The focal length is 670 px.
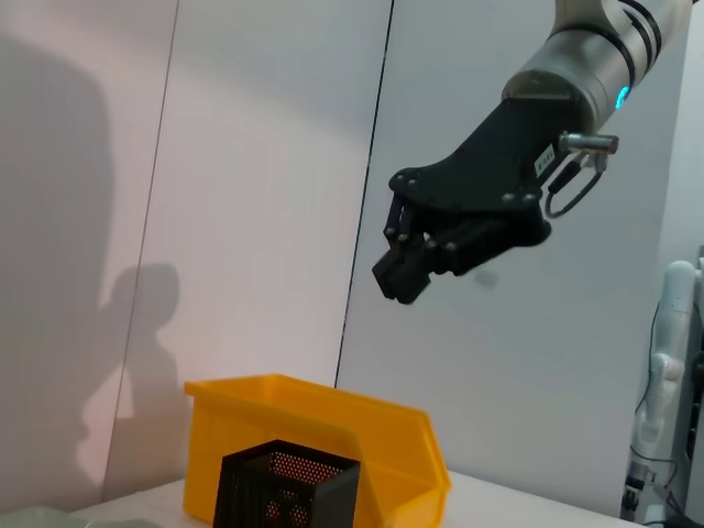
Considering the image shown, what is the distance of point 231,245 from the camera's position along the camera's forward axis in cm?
75.4

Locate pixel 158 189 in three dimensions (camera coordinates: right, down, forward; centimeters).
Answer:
(-18.0, -7.5, 65.1)

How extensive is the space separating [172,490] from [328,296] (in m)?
0.358

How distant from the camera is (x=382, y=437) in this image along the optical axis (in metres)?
0.651

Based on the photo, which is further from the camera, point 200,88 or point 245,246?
point 245,246

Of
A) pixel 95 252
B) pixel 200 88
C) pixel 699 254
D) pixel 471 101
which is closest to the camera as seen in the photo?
pixel 95 252

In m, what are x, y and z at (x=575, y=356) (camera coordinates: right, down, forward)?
(0.294, 0.115, 0.860)

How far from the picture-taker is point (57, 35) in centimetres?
53.8

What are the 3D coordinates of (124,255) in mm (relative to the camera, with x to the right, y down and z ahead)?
(-204, -10, 625)

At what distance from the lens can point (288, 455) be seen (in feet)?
1.651

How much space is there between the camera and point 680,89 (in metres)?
0.837

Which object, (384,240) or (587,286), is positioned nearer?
(587,286)

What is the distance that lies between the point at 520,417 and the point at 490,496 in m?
0.118

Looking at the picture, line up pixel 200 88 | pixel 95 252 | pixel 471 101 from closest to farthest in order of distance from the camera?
pixel 95 252
pixel 200 88
pixel 471 101

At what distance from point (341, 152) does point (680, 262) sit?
67.31 inches

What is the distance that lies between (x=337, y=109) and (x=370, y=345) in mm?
340

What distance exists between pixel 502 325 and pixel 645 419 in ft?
5.160

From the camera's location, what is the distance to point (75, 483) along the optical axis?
61.2 centimetres

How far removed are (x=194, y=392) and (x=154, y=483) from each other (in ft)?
0.522

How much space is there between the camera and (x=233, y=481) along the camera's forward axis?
1.449ft

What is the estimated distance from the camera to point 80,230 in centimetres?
58.0

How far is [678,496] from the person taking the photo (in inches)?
92.31

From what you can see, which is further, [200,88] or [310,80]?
[310,80]
